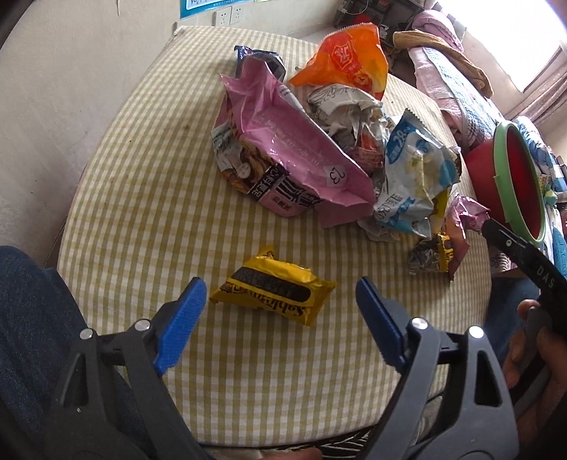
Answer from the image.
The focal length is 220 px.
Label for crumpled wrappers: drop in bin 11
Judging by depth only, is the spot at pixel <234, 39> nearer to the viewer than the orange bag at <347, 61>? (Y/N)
N
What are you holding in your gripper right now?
Nothing, the gripper is open
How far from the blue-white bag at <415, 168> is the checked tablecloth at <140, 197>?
203mm
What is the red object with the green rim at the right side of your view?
A bin or basket
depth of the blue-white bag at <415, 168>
125mm
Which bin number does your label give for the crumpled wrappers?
The label says the crumpled wrappers go in bin 11.
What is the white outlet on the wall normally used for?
It is used to plug in electrical devices for power.
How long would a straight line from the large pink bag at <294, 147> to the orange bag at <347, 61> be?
120mm
